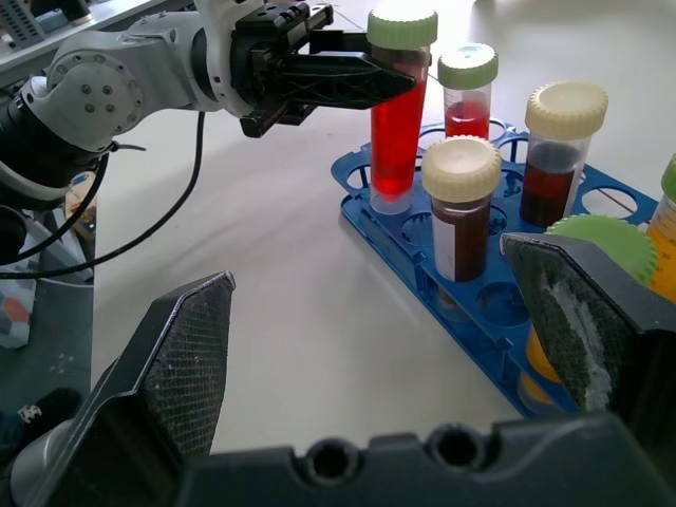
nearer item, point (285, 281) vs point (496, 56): point (496, 56)
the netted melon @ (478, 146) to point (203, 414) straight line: no netted melon visible
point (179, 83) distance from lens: 25.3 centimeters
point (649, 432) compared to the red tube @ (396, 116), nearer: point (649, 432)
